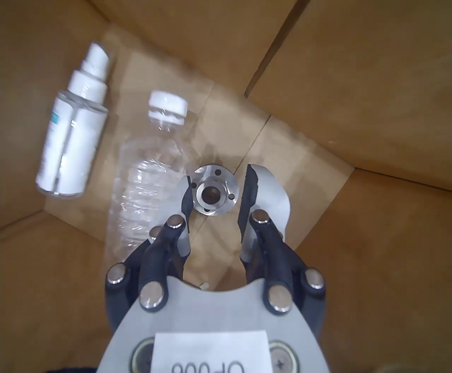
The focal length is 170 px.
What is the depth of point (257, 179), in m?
0.104
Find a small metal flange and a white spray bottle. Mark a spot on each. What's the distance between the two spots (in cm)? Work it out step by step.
Small metal flange: at (212, 194), depth ≈ 17.9 cm
White spray bottle: at (72, 141), depth ≈ 14.3 cm
Difference across the image ≈ 12.9 cm
Depth difference = 17.9 − 14.3 = 3.6 cm
Total distance = √(difference across the image² + depth difference²) = √(12.9² + 3.6²) = 13.4 cm
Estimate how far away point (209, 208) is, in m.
0.181
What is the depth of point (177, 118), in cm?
13.7
